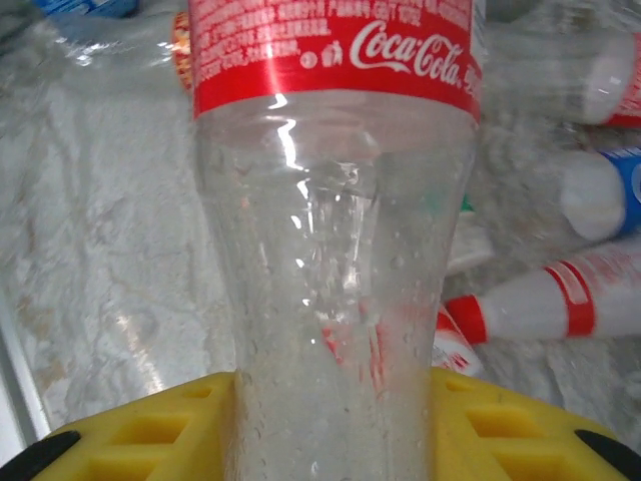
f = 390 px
Estimate, in the real 3D scene, the distance from the point at (616, 86) to the point at (350, 366). Report lengths in m. Roughly is fine. Tell me briefly.
Answer:
Estimated: 0.30 m.
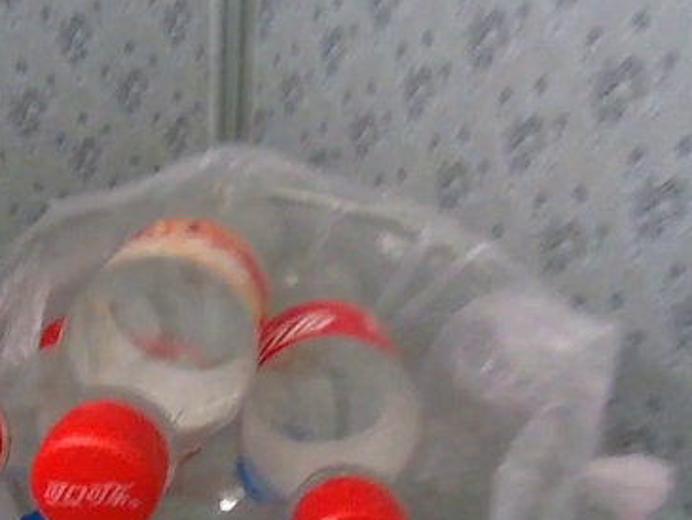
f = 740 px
Estimate, in the real 3D scene, the distance from the point at (116, 63) to the point at (296, 71). Report lengths in m. Roughly is fine. Tell me briefly.
Answer:
Estimated: 0.19 m.
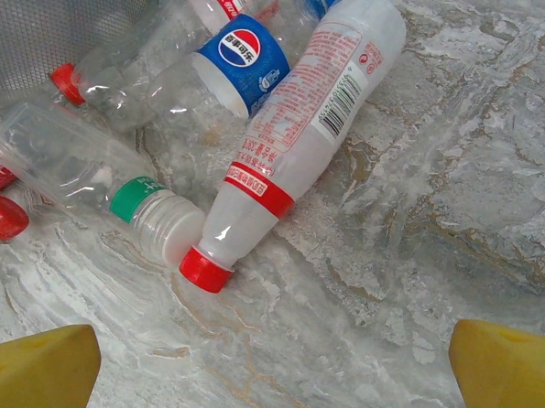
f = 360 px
Estimate, in the real 3D scene, the distance from the point at (477, 227) to the point at (368, 219). Report lengths in m. Roughly is fine. Tell me briefly.
Answer:
Estimated: 0.06 m.
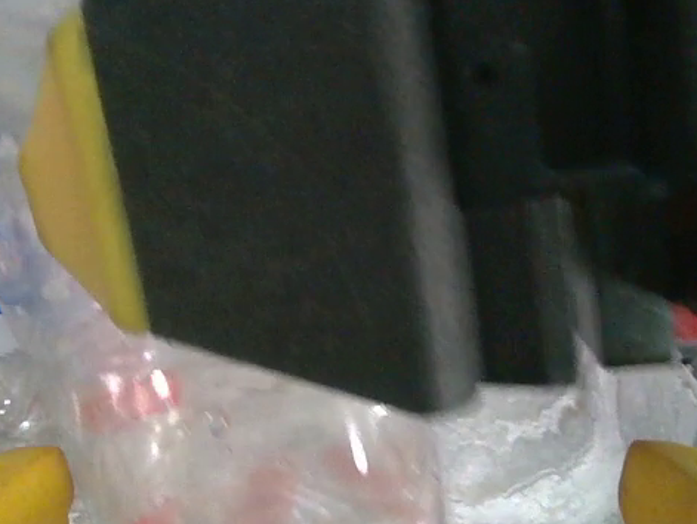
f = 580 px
Estimate, in the real 3D scene, the distance from the point at (125, 416) to the point at (500, 456). Report lengths in m. Roughly is fine. Tell me briefly.
Answer:
Estimated: 0.26 m.
